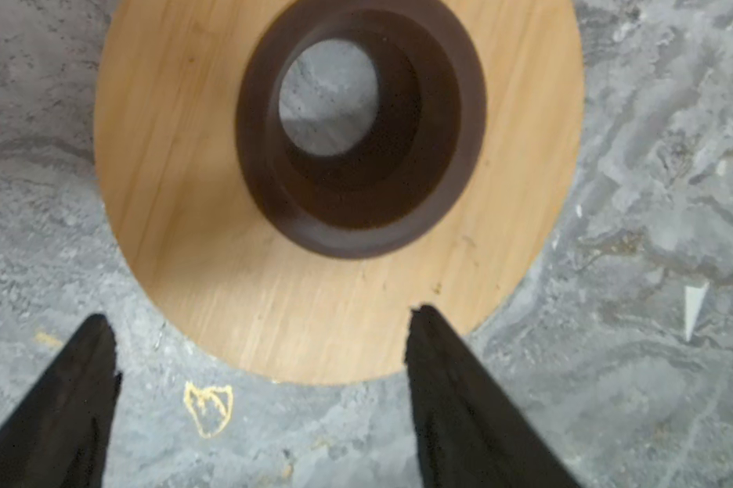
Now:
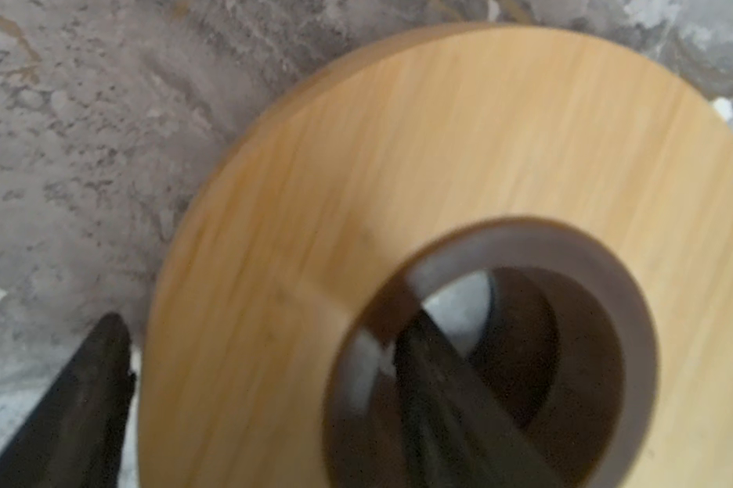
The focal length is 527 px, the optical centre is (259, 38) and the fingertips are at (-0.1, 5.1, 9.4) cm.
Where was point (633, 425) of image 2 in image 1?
[470, 139]
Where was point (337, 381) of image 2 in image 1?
[244, 95]
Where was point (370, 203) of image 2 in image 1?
out of view
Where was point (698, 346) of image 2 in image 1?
[516, 80]
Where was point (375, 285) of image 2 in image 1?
[268, 21]
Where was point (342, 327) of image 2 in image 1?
[245, 52]
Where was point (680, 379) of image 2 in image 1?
[504, 106]
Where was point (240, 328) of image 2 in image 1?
[169, 52]
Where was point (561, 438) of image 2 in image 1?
[423, 164]
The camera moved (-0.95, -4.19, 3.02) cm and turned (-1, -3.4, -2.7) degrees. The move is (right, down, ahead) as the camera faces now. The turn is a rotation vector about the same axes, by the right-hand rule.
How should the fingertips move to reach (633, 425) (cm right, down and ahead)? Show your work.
In image 1: (470, 139)
Lens distortion: small
Corrected for the turn = (470, 139) rotated by (1, 3.4, 2.7) degrees = (501, 143)
Shift in y = 143 - 425 = -282 px
Pixels from centre = 143 - 38 = 105 px
Depth = (focal length * move down - pixels from centre * move ahead) / shift = (527 * (-4.19) - 105 * 3.02) / (-282) = (-2208.13 - 317.1) / (-282) = -2525.23 / (-282) = 9.0 cm
Right of the camera ~ 6.4 cm
Down from the camera ~ 6.2 cm
From the fingertips = (right, down, depth) - fingertips = (6.4, 6.2, 9.0) - (-0.1, 5.1, 9.4) = (6.5, 1.1, -0.4) cm
Would closing now pinch that exact spot? no
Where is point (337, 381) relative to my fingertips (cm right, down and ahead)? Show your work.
In image 1: (244, 95)
Lens distortion: small
Corrected for the turn = (244, 95) rotated by (1, 3.4, 2.7) degrees = (273, 86)
Shift in y = 86 - 381 = -295 px
Pixels from centre = 86 - 38 = 48 px
Depth = (focal length * move down - pixels from centre * move ahead) / shift = (527 * (-4.19) - 48 * 3.02) / (-295) = (-2208.13 - 144.96) / (-295) = -2353.09 / (-295) = 8.0 cm
Right of the camera ~ 1.2 cm
Down from the camera ~ 4.9 cm
From the fingertips = (right, down, depth) - fingertips = (1.2, 4.9, 8.0) - (-0.1, 5.1, 9.4) = (1.3, -0.2, -1.4) cm
Would closing now pinch that exact spot? yes
